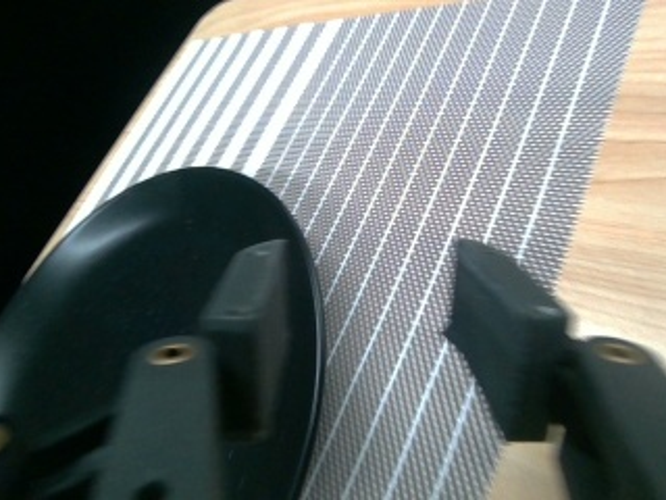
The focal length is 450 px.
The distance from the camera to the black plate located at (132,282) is 9.2 inches.
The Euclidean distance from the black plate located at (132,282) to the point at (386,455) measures 6.3 inches.
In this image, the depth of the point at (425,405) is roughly 5.5 inches.
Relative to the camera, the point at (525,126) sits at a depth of 6.7 inches.
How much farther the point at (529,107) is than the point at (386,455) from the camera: 1.3 inches.
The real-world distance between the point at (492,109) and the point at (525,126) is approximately 0.7 inches.
